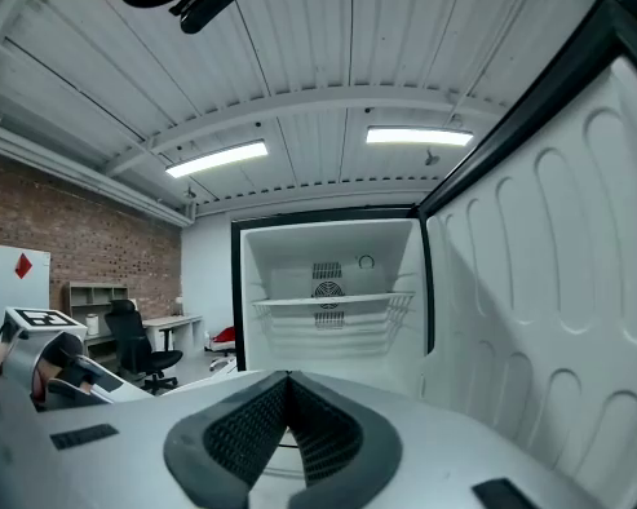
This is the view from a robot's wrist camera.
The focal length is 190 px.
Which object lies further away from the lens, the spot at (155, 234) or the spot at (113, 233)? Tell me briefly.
Probably the spot at (155, 234).
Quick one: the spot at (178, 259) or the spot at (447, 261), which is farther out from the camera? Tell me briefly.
The spot at (178, 259), by depth.
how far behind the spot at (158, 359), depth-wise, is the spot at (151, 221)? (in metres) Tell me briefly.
The gap is 1.3 meters.
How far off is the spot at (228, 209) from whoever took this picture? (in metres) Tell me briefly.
Looks like 3.6 meters.
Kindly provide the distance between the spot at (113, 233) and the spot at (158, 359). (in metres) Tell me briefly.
roughly 2.0 meters
